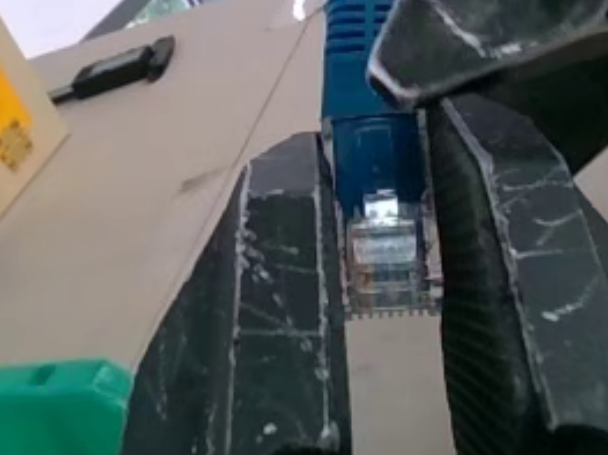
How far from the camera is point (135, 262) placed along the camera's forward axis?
1.399 feet

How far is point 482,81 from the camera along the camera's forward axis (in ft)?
0.292

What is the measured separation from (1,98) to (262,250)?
1.692 feet

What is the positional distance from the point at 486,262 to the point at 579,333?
10 millimetres

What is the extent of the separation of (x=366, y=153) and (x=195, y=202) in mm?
362

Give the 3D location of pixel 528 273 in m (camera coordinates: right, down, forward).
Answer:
(0.016, 0.003, 0.068)

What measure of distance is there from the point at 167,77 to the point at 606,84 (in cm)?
52.0

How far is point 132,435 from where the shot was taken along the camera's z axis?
0.209 ft

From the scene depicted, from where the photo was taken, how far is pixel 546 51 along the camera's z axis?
0.282ft

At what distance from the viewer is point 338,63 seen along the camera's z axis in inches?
3.77

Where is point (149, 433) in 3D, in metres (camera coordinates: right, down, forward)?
(-0.010, 0.014, 0.064)

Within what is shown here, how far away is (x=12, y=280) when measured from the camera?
18.33 inches

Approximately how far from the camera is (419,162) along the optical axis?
0.091m

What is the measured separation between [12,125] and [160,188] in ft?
0.446

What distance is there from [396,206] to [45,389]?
168 millimetres

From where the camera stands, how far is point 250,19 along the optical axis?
2.084 ft

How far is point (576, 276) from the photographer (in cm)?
6.8

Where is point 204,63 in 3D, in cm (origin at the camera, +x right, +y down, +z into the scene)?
(-6.6, -11.1, 60.4)
